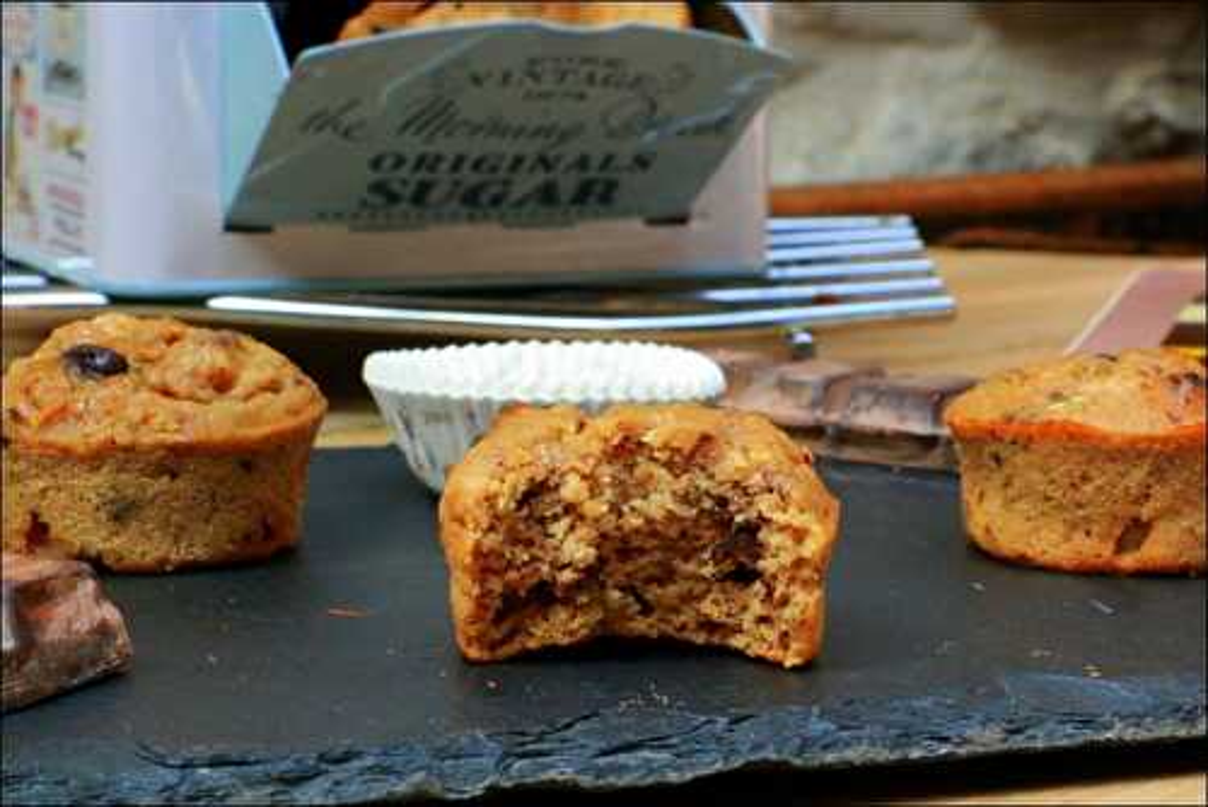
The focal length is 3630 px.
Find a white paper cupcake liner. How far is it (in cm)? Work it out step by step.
Pixel: (518, 375)
Endpoints: (378, 404), (716, 366)
Apparent size = √((716 - 378)² + (404 - 366)²) = 340 px
Physical size ≈ 6.8 cm
Depth = focal length × physical size / apparent size = 3630 × 6.8 / 340 = 72.6 cm
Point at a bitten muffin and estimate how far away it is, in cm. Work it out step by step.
Pixel: (639, 535)
Endpoints: (440, 525), (832, 540)
Apparent size = √((832 - 440)² + (540 - 525)²) = 392 px
Physical size ≈ 6.4 cm
Depth = focal length × physical size / apparent size = 3630 × 6.4 / 392 = 59.3 cm
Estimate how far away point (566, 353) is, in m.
0.752
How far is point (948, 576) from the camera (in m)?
0.658
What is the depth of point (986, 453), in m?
0.682
